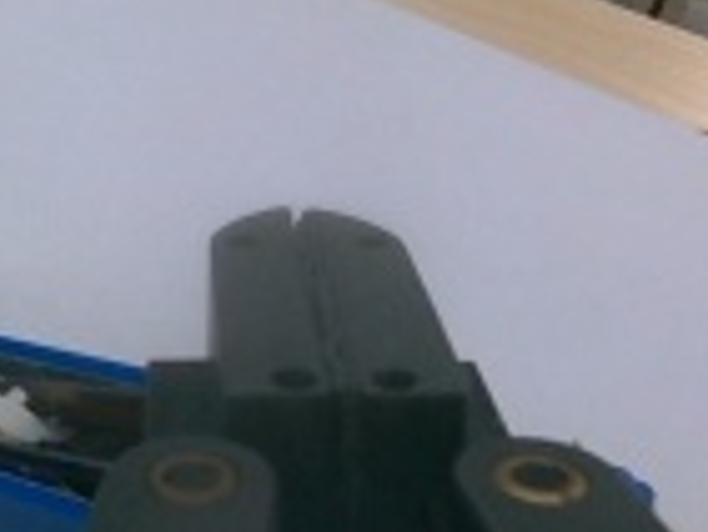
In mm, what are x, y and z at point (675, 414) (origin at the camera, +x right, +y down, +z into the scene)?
(60, 28, 220)

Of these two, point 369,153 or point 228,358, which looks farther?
point 369,153

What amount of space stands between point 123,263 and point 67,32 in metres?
0.088

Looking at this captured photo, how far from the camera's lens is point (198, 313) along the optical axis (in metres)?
0.212

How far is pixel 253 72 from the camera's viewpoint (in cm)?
28.0

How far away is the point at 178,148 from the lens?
250 millimetres

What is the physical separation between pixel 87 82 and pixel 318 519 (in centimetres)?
20.2

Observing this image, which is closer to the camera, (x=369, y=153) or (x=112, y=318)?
(x=112, y=318)

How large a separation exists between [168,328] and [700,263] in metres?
0.124

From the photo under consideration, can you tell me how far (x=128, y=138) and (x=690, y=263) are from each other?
13.0 cm

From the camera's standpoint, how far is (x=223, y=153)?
0.827ft

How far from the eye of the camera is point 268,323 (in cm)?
8.8

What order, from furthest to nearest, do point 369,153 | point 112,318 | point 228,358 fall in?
point 369,153 → point 112,318 → point 228,358

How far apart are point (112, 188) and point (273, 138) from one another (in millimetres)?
44

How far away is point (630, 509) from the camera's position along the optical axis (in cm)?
6.8

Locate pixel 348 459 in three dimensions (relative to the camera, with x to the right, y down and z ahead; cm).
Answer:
(-0.1, 1.4, 8.0)

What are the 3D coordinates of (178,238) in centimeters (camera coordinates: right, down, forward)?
(-3.7, -0.6, 22.6)

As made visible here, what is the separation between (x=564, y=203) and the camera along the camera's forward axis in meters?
0.264

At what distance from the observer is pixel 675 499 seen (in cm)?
20.4

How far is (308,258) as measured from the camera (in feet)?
0.325

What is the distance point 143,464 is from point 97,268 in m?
0.149

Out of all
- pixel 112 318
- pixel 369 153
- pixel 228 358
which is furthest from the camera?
pixel 369 153
